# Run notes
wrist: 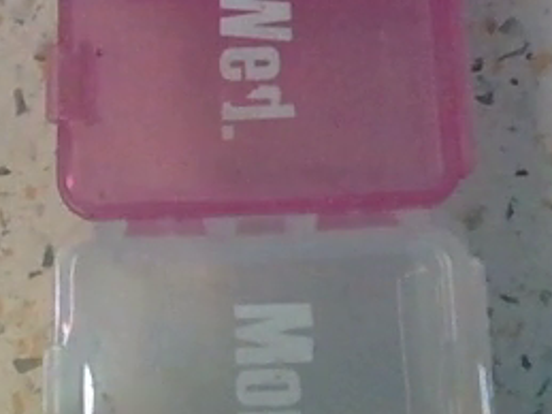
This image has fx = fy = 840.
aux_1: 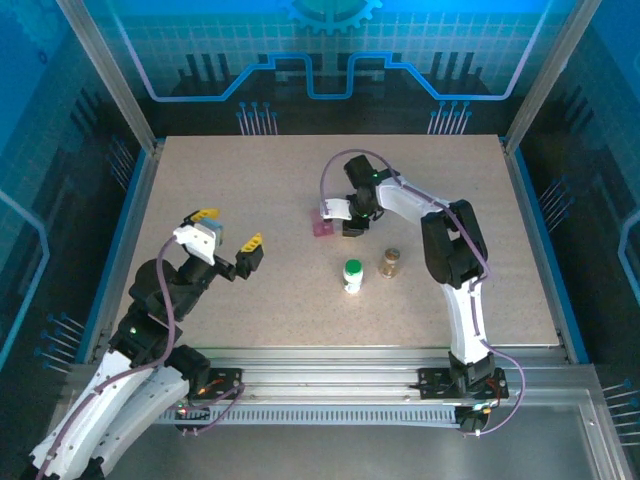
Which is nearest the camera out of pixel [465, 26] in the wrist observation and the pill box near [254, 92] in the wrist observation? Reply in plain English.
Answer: The pill box near [254, 92] in the wrist observation is in front.
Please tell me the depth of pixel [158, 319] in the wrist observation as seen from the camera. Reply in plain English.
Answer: The depth is 3.0 inches.
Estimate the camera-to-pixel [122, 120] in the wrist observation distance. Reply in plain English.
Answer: About 3.2 inches from the camera.
